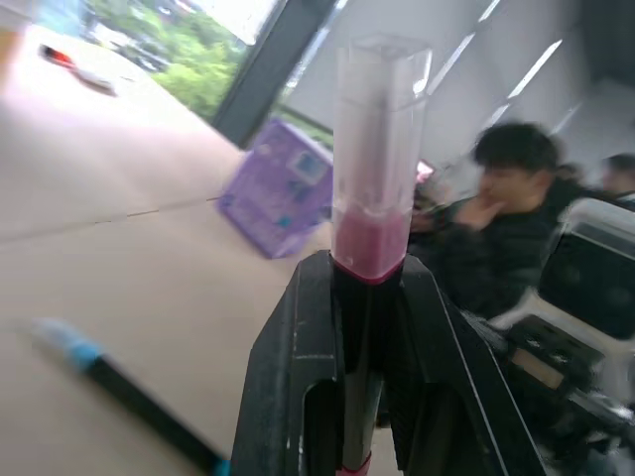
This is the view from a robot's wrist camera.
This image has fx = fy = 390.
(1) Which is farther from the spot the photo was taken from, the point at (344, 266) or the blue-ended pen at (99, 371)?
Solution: The blue-ended pen at (99, 371).
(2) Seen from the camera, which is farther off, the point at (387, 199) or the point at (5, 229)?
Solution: The point at (5, 229).
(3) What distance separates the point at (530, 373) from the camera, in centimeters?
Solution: 15.6 centimeters.
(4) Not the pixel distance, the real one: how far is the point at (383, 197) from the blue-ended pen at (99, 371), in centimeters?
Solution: 18.6 centimeters.
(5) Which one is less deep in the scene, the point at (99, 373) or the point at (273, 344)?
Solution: The point at (273, 344).
